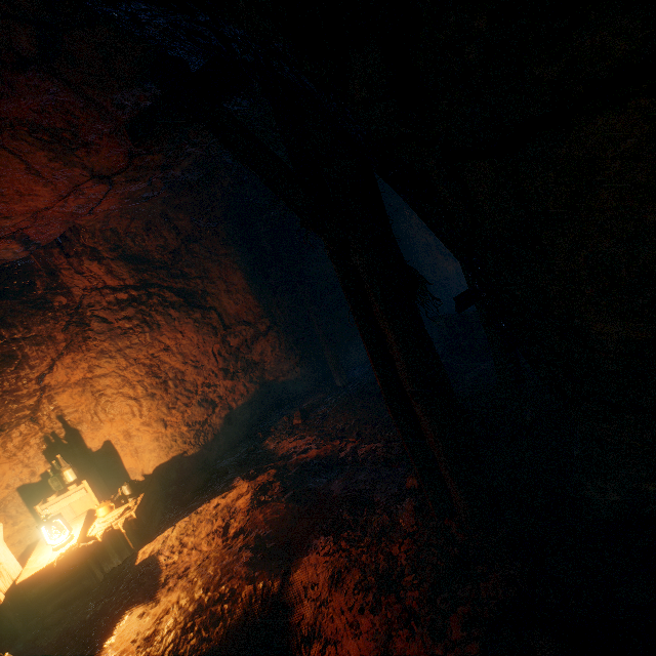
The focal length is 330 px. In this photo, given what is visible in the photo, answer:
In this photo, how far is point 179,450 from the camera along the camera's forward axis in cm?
592

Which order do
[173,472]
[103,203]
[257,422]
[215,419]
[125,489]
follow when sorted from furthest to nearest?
[257,422] → [215,419] → [173,472] → [125,489] → [103,203]

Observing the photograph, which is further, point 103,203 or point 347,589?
point 103,203

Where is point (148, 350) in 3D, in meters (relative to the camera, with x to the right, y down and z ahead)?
(-3.29, 0.40, 6.00)

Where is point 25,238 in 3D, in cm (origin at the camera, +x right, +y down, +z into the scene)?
(-426, -126, 461)

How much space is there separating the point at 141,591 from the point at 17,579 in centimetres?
163

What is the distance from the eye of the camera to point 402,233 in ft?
30.1

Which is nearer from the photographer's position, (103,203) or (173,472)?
(103,203)

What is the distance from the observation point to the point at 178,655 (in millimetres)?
2666

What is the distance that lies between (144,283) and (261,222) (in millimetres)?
2402

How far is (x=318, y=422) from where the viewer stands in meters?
6.28

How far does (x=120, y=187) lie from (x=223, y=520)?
4.41 metres

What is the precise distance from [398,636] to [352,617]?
1.31 ft

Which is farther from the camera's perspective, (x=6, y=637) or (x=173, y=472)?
(x=173, y=472)

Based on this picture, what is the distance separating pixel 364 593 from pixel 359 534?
0.60 meters

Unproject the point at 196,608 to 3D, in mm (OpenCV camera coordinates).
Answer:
(-1192, 2537, 2969)

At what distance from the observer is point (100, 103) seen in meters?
2.76

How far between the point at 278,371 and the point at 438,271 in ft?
18.6

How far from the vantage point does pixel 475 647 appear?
199cm

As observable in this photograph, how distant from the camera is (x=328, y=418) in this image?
618cm

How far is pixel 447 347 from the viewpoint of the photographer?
22.9 ft

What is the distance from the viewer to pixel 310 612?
107 inches

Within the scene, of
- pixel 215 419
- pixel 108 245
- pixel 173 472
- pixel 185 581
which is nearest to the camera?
pixel 185 581
